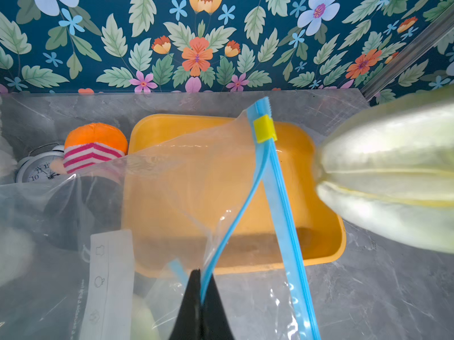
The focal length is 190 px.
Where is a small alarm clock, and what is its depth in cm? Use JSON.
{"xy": [35, 170], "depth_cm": 28.7}
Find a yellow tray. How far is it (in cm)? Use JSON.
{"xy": [320, 227], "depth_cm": 34.4}
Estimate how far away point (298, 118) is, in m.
0.514
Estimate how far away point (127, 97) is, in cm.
44.2
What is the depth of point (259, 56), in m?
0.457
